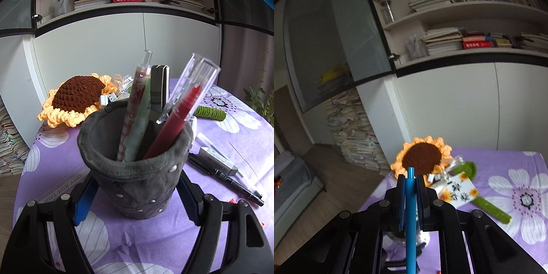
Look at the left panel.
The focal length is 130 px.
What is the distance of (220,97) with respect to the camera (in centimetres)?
31.2

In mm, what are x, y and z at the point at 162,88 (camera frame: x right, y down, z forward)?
(16, -30, 75)

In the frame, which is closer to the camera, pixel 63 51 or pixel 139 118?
pixel 139 118

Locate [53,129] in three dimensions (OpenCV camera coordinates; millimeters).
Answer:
(-192, -17, 255)

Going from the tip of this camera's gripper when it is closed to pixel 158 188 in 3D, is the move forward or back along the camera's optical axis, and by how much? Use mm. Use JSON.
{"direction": "back", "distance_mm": 62}

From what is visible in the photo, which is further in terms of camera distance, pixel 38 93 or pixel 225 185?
pixel 38 93

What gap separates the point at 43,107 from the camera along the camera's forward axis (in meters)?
0.245

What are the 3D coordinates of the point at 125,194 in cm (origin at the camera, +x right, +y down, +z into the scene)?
(-0.6, 3.1, 6.6)

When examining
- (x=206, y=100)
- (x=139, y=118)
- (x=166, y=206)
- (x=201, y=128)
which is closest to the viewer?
(x=139, y=118)

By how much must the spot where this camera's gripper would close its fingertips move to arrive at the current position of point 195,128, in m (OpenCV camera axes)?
(0.096, -0.050, 0.073)

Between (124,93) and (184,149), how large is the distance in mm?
191

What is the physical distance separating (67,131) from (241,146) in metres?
0.340

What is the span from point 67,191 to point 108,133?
112mm

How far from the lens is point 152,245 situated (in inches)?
3.66

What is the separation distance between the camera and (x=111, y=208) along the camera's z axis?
0.414 feet

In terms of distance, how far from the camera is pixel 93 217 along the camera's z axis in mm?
118

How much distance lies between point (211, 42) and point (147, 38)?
0.428m

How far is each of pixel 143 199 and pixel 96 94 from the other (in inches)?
9.19

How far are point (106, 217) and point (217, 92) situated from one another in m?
0.433

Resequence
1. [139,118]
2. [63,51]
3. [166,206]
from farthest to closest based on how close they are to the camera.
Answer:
[63,51] → [166,206] → [139,118]

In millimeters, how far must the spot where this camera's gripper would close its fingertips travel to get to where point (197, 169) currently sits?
83

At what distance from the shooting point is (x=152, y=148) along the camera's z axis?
0.079m

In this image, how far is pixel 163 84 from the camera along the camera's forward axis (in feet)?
0.245

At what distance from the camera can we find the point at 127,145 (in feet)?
0.316

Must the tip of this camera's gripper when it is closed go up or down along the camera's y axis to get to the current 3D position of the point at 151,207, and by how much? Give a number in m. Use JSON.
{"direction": "down", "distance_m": 0.020}

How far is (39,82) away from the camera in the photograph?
0.446 m

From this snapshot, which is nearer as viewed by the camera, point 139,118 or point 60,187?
point 139,118
